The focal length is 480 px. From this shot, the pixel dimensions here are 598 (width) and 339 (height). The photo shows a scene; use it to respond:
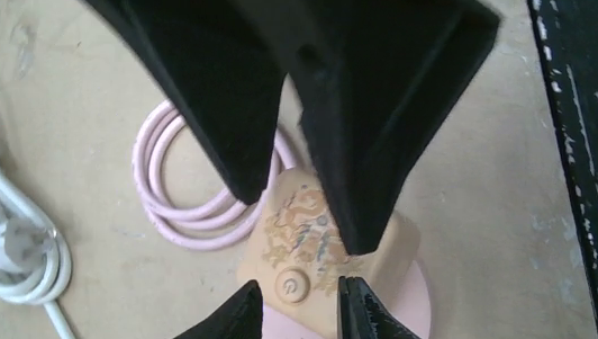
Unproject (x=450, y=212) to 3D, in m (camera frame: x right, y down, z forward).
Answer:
(0.083, 0.024, 0.260)

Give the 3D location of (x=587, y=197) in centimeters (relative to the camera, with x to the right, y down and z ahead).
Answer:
(14.8, 1.4, 23.7)

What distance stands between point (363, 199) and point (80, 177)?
0.891 ft

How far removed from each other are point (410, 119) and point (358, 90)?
0.090 feet

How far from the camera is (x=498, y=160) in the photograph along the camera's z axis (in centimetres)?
25.9

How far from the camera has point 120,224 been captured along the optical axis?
1.078 ft

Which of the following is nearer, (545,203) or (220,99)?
(220,99)

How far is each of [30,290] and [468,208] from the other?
275 mm

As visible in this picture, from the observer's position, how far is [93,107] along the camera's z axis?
359 mm

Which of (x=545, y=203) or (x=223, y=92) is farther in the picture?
(x=545, y=203)

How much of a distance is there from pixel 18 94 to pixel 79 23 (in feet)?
0.235

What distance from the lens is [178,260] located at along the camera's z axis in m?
0.309

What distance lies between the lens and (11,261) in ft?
0.991

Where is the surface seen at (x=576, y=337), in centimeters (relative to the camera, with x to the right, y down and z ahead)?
(13.9, 8.3, 22.5)

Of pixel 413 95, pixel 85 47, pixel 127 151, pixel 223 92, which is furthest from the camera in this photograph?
pixel 85 47

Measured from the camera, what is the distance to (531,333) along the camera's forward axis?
23.2cm

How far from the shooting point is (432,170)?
0.883 feet

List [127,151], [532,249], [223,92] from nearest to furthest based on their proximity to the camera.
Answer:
[223,92], [532,249], [127,151]

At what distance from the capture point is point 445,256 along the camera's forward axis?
0.838 feet

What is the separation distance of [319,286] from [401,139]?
0.237 ft

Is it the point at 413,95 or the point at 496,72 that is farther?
the point at 496,72

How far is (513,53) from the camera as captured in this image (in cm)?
27.0
